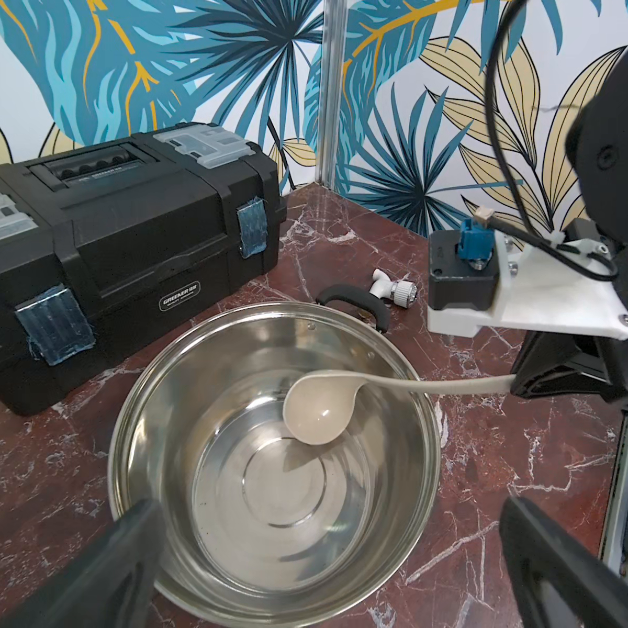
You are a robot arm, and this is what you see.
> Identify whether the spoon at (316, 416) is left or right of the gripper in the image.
left
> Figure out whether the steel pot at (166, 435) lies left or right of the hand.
left
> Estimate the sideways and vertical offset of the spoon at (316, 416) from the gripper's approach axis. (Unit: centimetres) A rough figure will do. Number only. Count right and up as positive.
[-2, -18]
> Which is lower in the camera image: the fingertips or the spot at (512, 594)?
The spot at (512, 594).
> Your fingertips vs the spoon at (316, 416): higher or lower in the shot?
Lower.
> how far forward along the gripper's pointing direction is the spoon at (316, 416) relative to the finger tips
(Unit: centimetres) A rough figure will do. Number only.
23
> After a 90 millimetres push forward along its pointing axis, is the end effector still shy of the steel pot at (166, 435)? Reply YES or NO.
YES.
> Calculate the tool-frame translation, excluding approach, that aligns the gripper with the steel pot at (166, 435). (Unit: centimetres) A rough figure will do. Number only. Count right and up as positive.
[-15, -15]
